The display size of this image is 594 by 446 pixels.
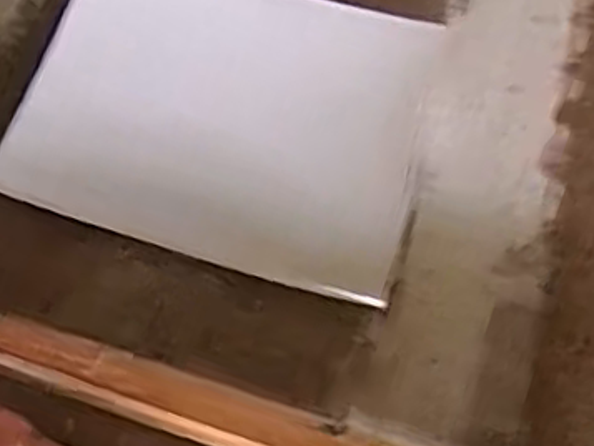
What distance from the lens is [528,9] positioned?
2.539 feet

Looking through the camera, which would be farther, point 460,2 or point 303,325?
point 460,2

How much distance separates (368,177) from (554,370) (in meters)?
0.173

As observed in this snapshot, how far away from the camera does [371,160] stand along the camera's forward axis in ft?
2.329

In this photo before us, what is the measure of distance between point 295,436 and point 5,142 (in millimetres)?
281

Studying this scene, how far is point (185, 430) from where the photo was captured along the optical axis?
57.8 centimetres

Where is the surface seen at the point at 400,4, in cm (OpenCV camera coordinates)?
(7.3, -15.8, 74.0)

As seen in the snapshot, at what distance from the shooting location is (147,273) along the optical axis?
2.160 feet

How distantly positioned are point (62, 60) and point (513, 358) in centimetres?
36.8

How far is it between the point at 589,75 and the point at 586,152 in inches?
2.54

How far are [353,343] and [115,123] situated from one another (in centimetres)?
22.4

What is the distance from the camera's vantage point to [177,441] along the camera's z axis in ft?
1.973

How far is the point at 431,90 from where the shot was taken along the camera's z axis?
2.355 feet

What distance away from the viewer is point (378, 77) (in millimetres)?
724

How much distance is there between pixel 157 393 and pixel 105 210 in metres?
0.147

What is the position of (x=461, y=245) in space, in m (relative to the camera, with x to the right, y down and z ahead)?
(0.108, 0.015, 0.688)

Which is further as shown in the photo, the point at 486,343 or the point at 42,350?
the point at 486,343

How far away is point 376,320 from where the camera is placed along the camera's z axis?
0.654 m

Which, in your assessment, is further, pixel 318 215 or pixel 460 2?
pixel 460 2

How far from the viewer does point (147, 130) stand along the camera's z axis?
702 mm

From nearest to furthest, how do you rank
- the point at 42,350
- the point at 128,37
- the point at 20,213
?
the point at 42,350, the point at 20,213, the point at 128,37

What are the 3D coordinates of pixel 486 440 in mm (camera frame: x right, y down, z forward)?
(115, 133, 640)

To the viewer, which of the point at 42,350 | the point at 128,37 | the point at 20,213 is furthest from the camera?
the point at 128,37
